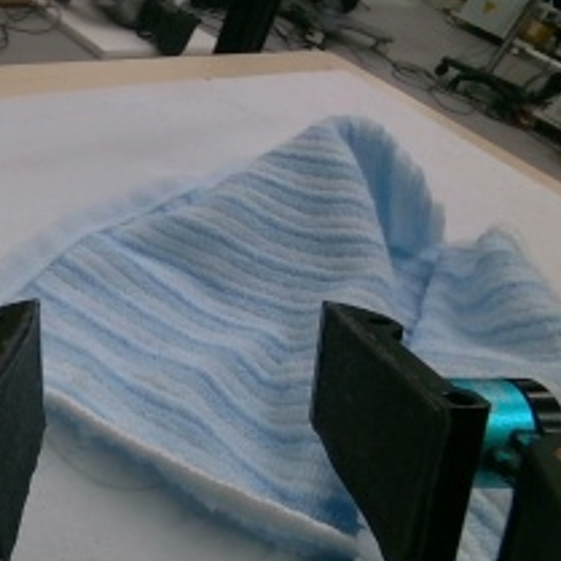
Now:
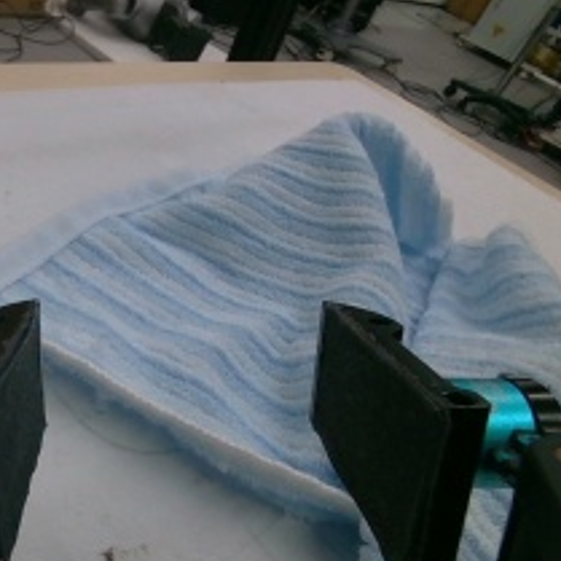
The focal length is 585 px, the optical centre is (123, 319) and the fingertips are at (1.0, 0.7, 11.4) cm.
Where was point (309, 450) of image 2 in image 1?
[300, 481]
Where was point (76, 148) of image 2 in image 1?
[58, 158]
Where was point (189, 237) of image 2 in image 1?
[175, 252]
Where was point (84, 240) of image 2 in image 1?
[66, 260]
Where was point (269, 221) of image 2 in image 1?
[257, 233]
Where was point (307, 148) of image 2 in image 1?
[294, 156]
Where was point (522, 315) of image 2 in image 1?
[515, 328]
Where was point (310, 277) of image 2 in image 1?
[299, 292]
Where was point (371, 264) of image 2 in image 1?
[361, 278]
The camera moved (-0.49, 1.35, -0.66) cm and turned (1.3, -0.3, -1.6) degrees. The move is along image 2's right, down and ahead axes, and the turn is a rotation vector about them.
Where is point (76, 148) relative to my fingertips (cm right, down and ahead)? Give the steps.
Same point in image 1: (58, 158)
Lens distortion: small
With the camera's turn undone = (58, 158) rotated by (-1.3, 0.3, 1.6) degrees = (66, 171)
Shift in y = 171 - 148 = 23 px
Pixels from centre = 171 - 319 = -148 px
Depth = (focal length * move down - pixels from centre * move ahead) / shift = (585 * 1.35 - (-148) * (-0.66)) / 23 = (789.75 - 97.68) / 23 = 692.07 / 23 = 30.1 cm
Right of the camera = (x - centre x) * depth / focal length = (76 - 123) * 30.1 / 585 = -2.4 cm
Down from the camera = (y - centre y) * depth / focal length = (148 - 319) * 30.1 / 585 = -8.8 cm
From the fingertips = (right, down, depth) - fingertips = (-2.4, -8.8, 30.1) - (1.0, 0.7, 11.4) = (-3.4, -9.5, 18.7) cm
Between the fingers? no
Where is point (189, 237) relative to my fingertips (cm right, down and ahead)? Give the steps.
Same point in image 1: (175, 252)
Lens distortion: small
With the camera's turn undone = (175, 252) rotated by (-1.3, 0.3, 1.6) degrees = (180, 267)
Shift in y = 267 - 237 = 30 px
Pixels from centre = 267 - 319 = -52 px
Depth = (focal length * move down - pixels from centre * move ahead) / shift = (585 * 1.35 - (-52) * (-0.66)) / 30 = (789.75 - 34.32) / 30 = 755.43 / 30 = 25.2 cm
Right of the camera = (x - centre x) * depth / focal length = (189 - 123) * 25.2 / 585 = 2.8 cm
Down from the camera = (y - centre y) * depth / focal length = (237 - 319) * 25.2 / 585 = -3.5 cm
From the fingertips = (right, down, depth) - fingertips = (2.8, -3.5, 25.2) - (1.0, 0.7, 11.4) = (1.8, -4.2, 13.8) cm
Between the fingers? no
